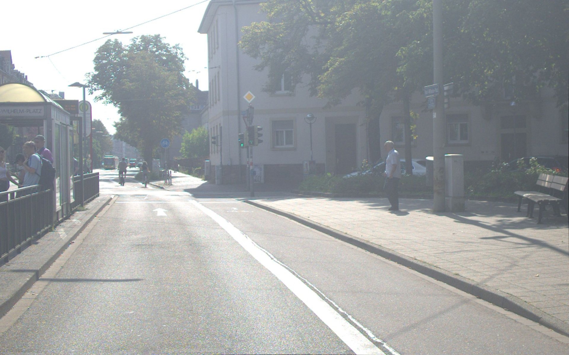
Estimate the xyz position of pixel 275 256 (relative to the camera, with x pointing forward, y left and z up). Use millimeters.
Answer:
(15868, 108, -1281)

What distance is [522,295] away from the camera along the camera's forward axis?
10.7 metres

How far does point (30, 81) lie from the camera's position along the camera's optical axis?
66.6 ft

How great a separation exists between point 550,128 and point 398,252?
36.4 m

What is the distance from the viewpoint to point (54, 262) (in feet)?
45.8

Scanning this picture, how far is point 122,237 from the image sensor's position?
1937 centimetres

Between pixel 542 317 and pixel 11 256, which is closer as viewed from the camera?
pixel 542 317

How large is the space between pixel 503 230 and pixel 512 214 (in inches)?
157

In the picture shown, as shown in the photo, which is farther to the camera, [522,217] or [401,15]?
[401,15]

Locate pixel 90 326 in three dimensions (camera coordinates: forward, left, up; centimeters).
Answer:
(941, 178, -141)

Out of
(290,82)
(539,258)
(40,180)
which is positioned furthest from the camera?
(290,82)

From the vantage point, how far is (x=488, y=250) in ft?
49.2

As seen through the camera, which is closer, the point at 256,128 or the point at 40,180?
the point at 40,180

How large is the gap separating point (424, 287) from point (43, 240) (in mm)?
7882

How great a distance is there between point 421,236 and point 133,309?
8.50m

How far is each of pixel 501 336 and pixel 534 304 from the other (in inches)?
50.0

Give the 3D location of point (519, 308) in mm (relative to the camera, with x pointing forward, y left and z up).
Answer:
(10233, -2391, -1344)

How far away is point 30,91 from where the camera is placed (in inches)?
806

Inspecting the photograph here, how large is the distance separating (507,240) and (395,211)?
8859mm

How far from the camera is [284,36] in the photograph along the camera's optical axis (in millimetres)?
50843

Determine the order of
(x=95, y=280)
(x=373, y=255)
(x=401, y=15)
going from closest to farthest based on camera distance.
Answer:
(x=95, y=280) < (x=373, y=255) < (x=401, y=15)

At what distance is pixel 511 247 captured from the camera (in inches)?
592

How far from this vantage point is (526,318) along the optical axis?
10.0 meters
